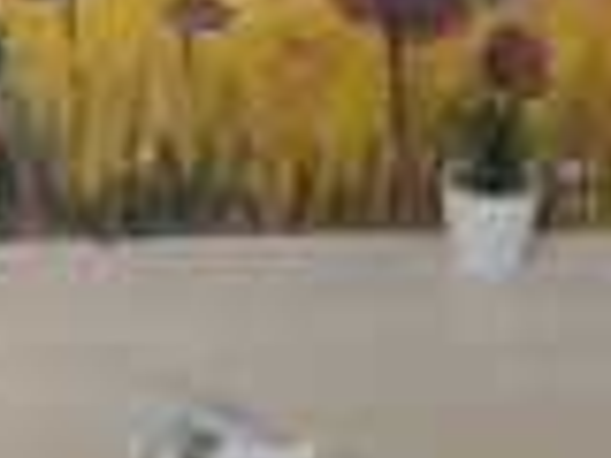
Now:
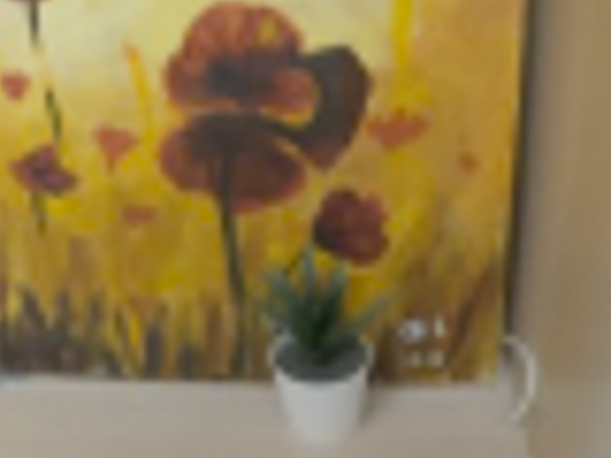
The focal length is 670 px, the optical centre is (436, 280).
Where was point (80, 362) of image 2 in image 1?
[216, 213]
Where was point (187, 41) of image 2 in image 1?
out of view
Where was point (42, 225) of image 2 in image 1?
[189, 63]
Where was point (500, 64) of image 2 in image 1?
out of view
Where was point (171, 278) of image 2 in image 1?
[331, 113]
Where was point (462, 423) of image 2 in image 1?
out of view
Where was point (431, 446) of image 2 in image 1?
[596, 280]
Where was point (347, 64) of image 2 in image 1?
out of view
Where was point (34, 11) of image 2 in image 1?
out of view
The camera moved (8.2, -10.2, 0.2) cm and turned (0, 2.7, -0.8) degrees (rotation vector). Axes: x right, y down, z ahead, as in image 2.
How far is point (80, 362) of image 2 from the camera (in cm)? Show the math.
In image 1: (216, 213)
Lens distortion: too large to triangulate
Depth by eye ~ 41.3 cm
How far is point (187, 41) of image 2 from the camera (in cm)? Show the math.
In image 1: out of view, so can't triangulate
Depth by eye ~ 34.0 cm
